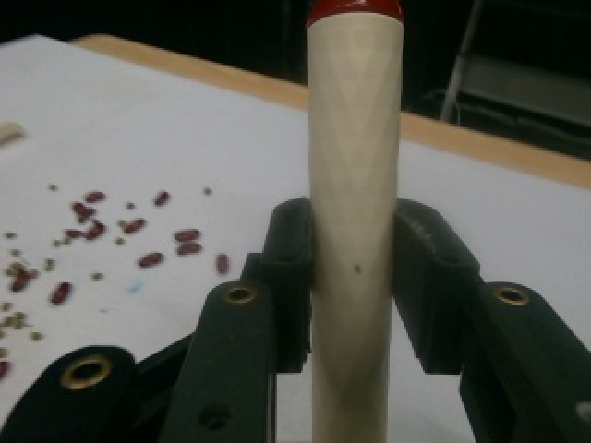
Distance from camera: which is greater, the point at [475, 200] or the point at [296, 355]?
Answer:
The point at [475, 200].
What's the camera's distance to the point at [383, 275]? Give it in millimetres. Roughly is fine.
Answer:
93mm.
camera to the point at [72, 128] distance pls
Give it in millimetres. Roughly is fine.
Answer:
405mm.
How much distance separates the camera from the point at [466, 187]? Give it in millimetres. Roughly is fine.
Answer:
341mm.
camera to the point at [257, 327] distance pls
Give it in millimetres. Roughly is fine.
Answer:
65mm.
